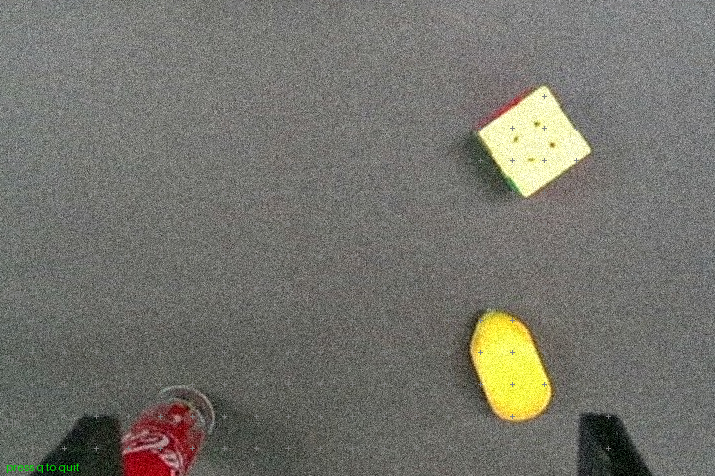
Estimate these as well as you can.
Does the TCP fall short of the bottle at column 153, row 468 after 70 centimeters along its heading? nope
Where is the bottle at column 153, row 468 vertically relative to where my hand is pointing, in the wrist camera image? A correction of 18.5 centimeters down.
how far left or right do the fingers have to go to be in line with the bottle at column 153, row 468 Approximately 14.4 centimeters left.
